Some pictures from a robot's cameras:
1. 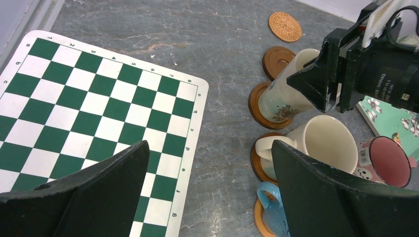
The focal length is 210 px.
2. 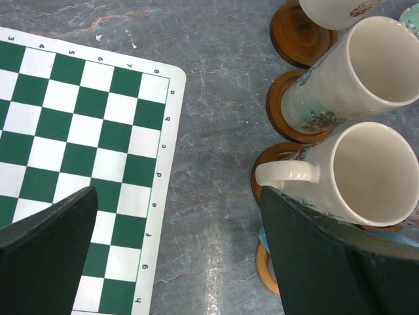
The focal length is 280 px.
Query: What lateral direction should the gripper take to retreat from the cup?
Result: left
